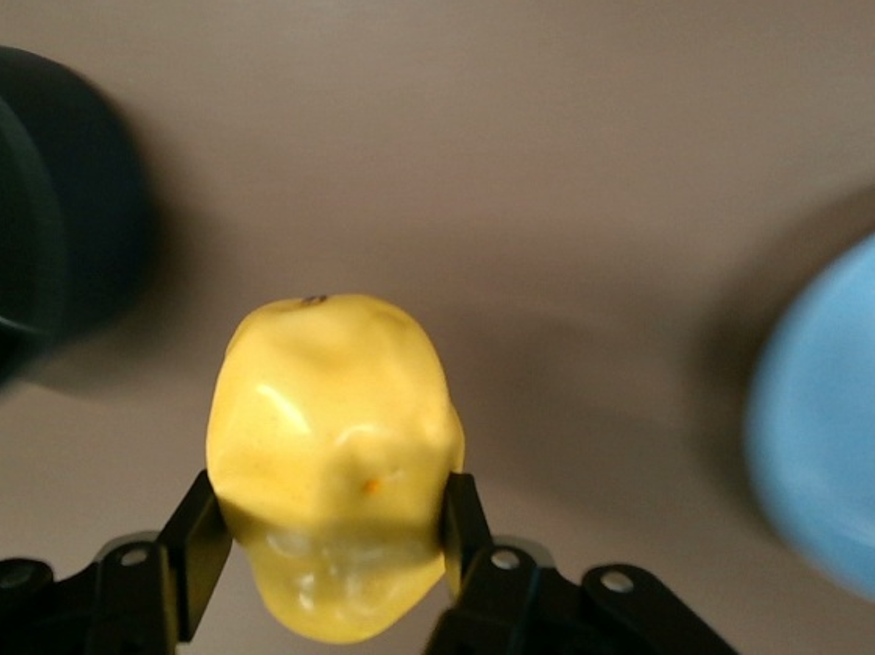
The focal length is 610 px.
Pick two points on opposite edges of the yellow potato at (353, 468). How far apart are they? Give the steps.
Actual span ≈ 6.2 cm
Edge pixels: (208, 468), (460, 468)
Span in the image = 460 − 208 = 252 px
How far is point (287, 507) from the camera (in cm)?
13.9
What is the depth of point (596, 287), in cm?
28.6
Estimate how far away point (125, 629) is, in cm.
9.0
